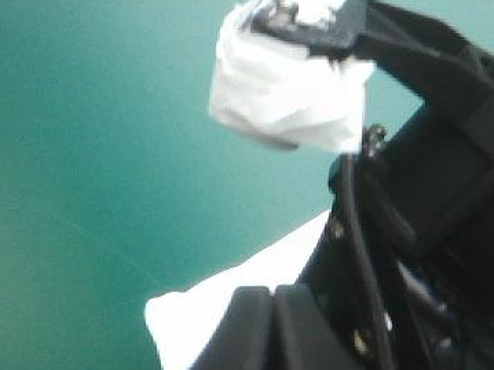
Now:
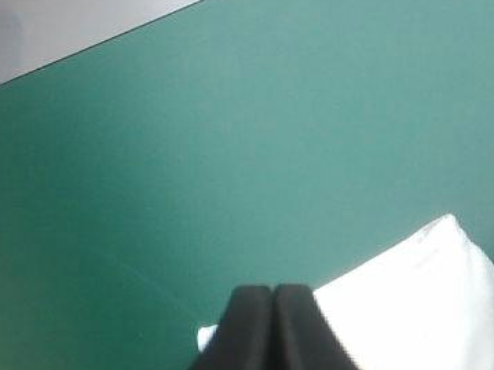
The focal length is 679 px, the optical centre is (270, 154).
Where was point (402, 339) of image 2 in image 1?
hidden
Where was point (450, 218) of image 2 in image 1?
hidden
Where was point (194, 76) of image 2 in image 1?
out of view
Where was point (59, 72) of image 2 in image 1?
out of view
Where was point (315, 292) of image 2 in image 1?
[287, 237]
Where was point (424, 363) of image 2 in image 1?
hidden
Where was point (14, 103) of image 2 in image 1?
out of view
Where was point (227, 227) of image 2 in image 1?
[180, 166]
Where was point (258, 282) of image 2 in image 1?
[220, 229]
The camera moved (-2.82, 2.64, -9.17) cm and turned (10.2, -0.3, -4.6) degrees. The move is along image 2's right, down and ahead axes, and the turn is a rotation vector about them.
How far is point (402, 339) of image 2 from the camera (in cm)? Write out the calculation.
Match in image 1: hidden, so can't triangulate
Depth by eye ≈ 48.0 cm
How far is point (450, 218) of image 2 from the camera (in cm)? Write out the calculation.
Match in image 1: hidden, so can't triangulate
Depth by eye ≈ 52.4 cm
